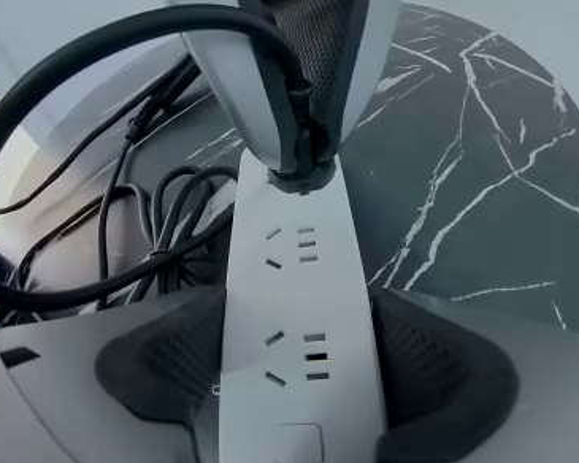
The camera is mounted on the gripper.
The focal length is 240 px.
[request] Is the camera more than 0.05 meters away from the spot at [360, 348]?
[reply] Yes.
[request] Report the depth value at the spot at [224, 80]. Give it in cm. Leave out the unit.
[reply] 6.5
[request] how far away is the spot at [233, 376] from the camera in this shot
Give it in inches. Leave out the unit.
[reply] 3.3
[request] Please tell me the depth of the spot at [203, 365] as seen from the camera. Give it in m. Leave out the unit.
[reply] 0.080
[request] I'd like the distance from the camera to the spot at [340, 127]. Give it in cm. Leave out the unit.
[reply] 8.9
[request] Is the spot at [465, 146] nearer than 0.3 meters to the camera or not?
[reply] Yes.
